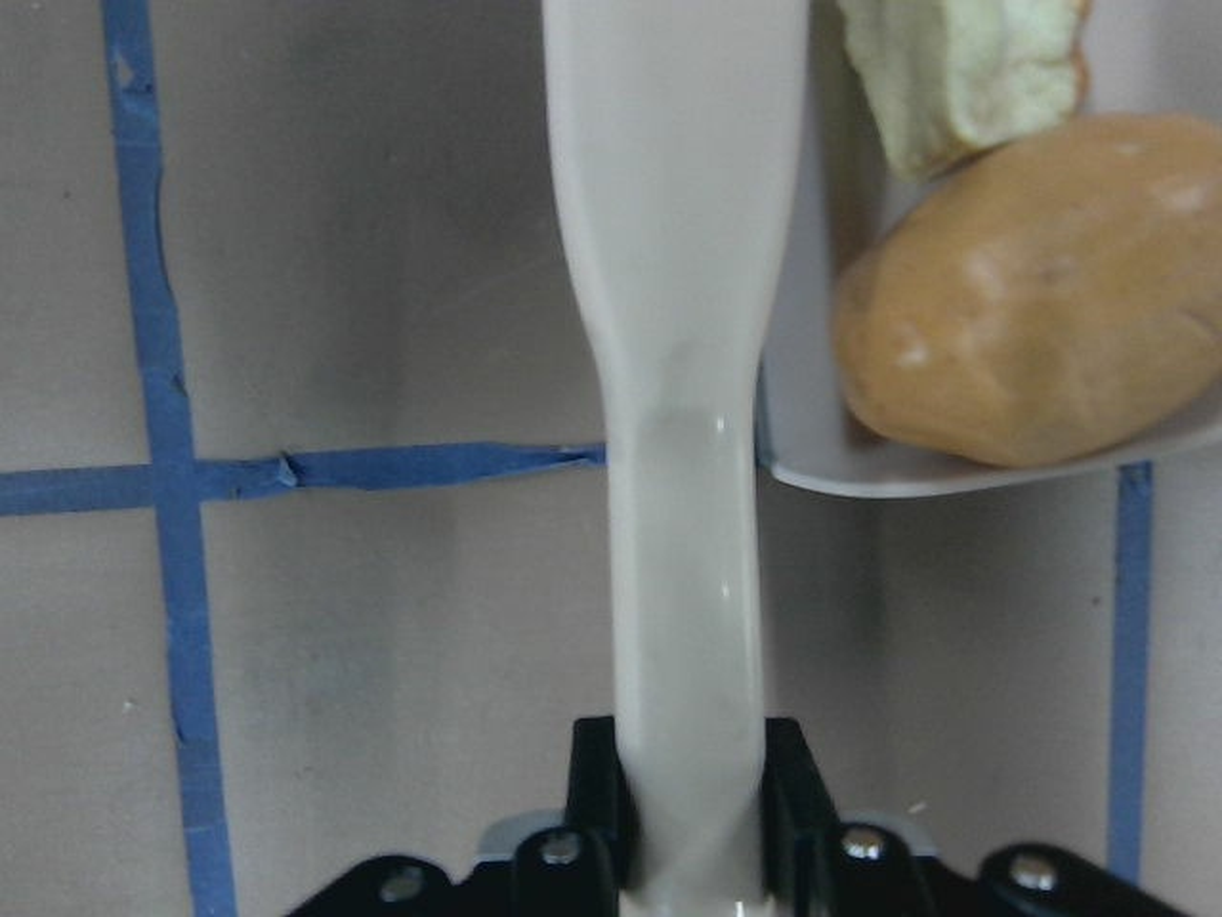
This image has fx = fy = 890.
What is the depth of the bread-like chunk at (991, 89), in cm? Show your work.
Physical size ≈ 4.3 cm
Endpoints: (865, 89), (1085, 89)
Apparent size = 1085 − 865 = 220 px
Depth = focal length × physical size ÷ apparent size = 890 × 4.3 ÷ 220 = 17.4 cm
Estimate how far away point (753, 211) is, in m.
0.139
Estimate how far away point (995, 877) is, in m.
0.104
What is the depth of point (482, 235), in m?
0.209
